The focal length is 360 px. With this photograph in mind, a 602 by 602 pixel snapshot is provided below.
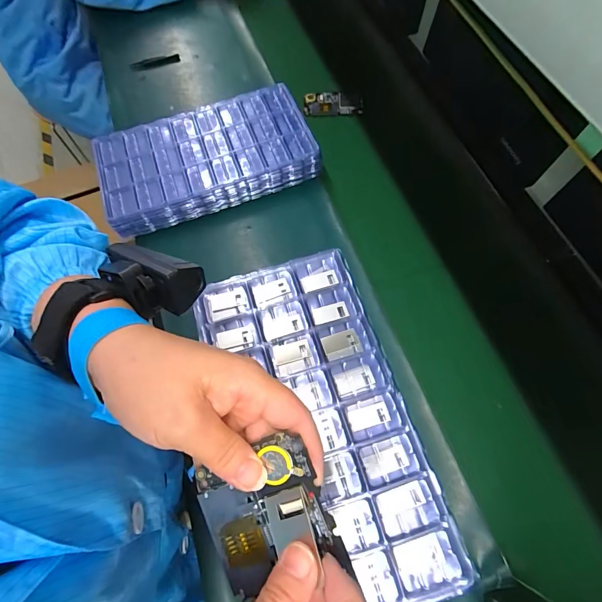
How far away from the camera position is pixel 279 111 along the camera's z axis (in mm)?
703

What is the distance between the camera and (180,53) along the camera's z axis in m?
0.853

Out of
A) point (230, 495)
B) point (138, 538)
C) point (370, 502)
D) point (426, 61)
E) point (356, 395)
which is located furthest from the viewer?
point (426, 61)

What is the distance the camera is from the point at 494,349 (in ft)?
2.097

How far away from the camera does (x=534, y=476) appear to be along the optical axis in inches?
21.97

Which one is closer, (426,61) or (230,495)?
(230,495)

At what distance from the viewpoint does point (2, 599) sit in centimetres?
14.9

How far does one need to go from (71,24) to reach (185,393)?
1.231 m

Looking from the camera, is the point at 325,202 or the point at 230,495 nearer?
the point at 230,495

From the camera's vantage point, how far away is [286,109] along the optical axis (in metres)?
0.706

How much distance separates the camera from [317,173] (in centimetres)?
68.0

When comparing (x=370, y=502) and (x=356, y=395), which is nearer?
(x=370, y=502)

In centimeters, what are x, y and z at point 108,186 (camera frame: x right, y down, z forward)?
(-35.3, -21.0, 65.4)

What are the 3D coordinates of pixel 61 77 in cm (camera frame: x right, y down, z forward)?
(-66.8, -62.4, 99.7)

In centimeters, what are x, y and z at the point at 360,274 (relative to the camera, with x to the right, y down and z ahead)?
(9.5, -4.3, 57.2)

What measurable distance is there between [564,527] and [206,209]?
29.51 inches

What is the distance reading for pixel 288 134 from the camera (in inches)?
26.29

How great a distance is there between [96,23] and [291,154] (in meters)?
0.767

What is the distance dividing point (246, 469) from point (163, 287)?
12.3cm

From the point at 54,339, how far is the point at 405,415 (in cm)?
34.0

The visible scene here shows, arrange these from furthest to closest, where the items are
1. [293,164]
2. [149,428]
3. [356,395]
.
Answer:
[293,164]
[356,395]
[149,428]

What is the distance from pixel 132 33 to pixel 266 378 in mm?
1086

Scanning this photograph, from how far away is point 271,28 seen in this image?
94.9 centimetres
